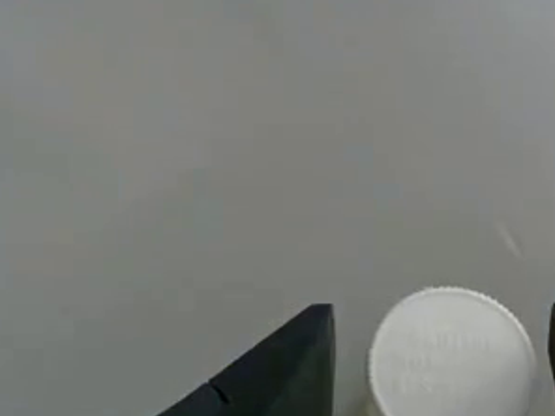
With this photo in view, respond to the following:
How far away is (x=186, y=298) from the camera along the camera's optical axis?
16.4cm

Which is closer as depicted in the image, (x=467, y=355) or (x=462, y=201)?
(x=467, y=355)

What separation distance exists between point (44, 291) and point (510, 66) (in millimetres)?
151

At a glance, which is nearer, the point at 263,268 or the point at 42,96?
the point at 263,268

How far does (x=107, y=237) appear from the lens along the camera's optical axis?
0.173 metres

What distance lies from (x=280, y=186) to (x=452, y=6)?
0.088 m

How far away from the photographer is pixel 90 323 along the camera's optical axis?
0.163m

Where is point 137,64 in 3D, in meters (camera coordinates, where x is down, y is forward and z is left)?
(-0.043, 0.198, 0.040)

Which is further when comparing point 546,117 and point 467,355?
point 546,117

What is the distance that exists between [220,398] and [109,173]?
0.120 m

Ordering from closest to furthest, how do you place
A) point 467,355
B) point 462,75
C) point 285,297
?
point 467,355 < point 285,297 < point 462,75

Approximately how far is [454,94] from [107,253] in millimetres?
110

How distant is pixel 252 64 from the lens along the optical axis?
196 millimetres

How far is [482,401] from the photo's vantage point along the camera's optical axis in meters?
0.089

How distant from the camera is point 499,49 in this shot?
0.632ft

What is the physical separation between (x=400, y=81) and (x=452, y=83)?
17mm

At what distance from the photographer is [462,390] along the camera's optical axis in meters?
0.090

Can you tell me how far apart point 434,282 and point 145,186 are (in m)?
0.083

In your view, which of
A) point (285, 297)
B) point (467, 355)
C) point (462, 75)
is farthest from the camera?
point (462, 75)

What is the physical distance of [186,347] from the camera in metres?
0.158

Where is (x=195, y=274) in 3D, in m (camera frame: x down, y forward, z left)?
(0.018, 0.167, 0.020)

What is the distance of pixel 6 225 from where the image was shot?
6.96 inches

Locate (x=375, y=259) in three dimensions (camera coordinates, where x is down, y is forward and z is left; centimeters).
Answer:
(1.4, 16.5, -2.7)
